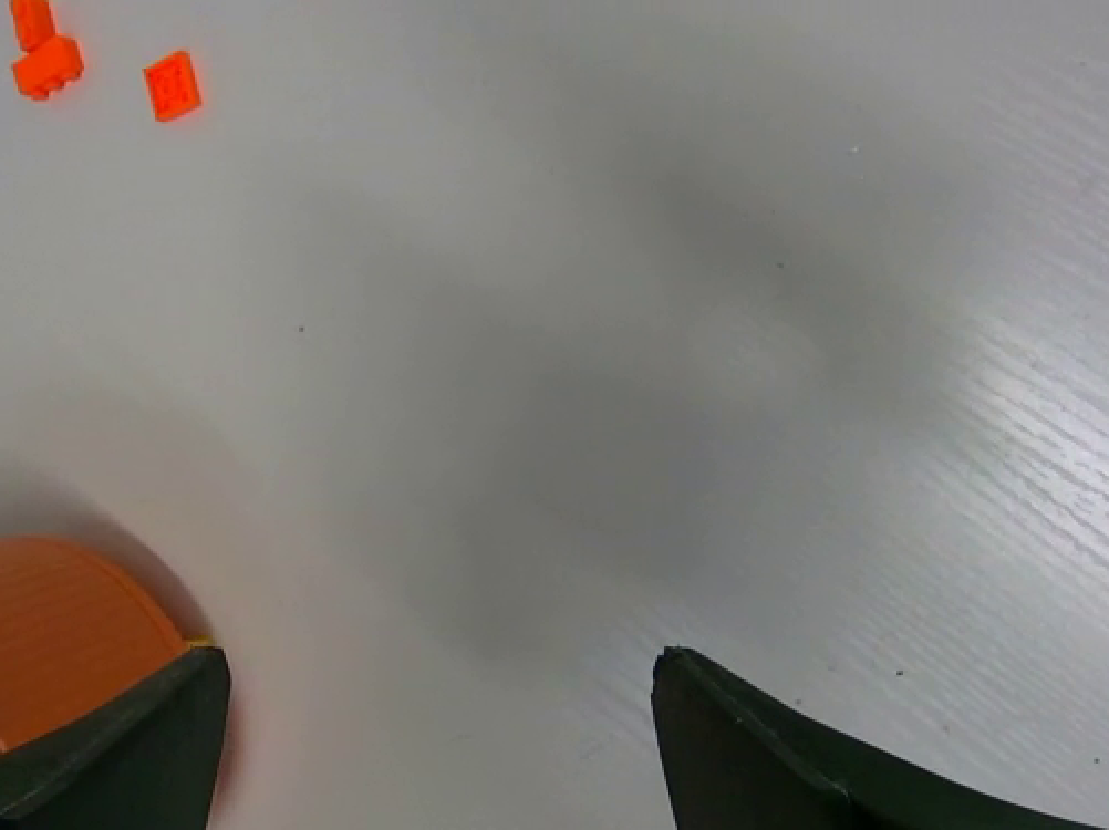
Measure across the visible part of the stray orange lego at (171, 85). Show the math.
Real span ≈ 1.8 cm
Edge pixels: (164, 58), (180, 113)
Span in the image = sqrt((180 - 164)^2 + (113 - 58)^2) = 57 px
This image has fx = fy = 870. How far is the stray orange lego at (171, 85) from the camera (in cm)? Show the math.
Depth = focal length * real span / span in the image = 870 * 1.8 / 57 = 27.5 cm
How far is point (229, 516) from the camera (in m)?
0.304
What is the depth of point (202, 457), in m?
0.302
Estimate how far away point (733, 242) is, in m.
0.218
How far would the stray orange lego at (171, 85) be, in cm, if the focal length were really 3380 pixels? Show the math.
Depth = focal length * real span / span in the image = 3380 * 1.8 / 57 = 106.7 cm
